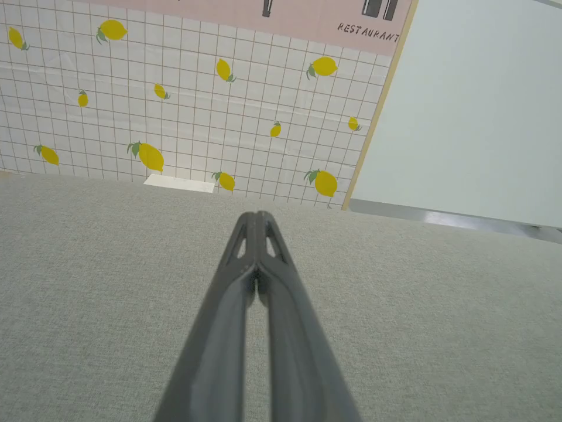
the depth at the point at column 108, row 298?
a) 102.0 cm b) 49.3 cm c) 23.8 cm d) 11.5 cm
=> c
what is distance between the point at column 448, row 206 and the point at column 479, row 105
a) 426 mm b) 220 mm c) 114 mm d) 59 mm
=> a
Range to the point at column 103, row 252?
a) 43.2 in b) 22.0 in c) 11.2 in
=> c
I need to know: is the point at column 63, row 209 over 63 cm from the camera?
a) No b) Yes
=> a
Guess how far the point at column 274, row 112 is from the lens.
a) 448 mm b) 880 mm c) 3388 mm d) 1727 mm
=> b
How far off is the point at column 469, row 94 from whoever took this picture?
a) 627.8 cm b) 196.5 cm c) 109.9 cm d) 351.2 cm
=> c
